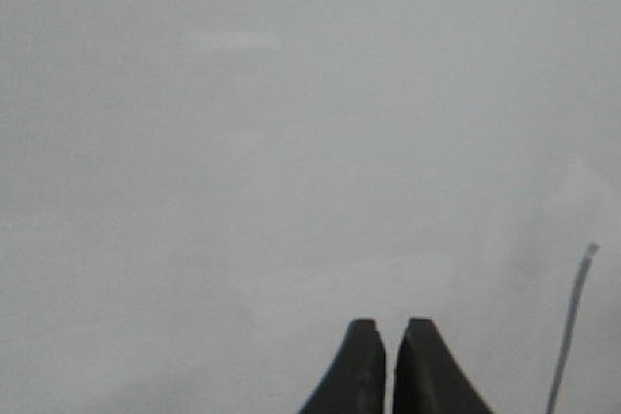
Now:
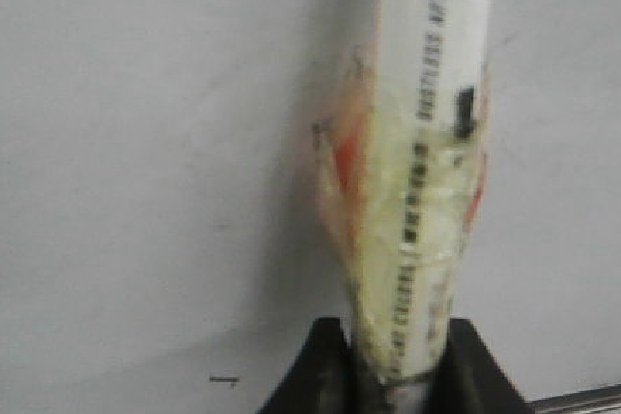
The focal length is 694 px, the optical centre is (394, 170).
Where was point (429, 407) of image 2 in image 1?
on the gripper
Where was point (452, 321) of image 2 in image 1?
on the gripper
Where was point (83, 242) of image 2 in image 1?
out of view
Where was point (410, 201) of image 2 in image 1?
out of view
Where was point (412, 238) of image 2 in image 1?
out of view
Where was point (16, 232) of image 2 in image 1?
out of view
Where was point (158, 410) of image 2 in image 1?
out of view
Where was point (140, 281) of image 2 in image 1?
out of view
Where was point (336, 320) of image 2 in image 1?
on the gripper
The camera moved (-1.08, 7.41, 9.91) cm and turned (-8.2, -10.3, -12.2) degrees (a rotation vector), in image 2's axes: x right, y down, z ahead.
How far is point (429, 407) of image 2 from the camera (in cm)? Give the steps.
In image 1: it moves with the camera, so can't triangulate
Estimated depth ~ 10.1 cm
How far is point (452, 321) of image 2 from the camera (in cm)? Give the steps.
In image 1: it moves with the camera, so can't triangulate
Estimated depth ~ 11.0 cm
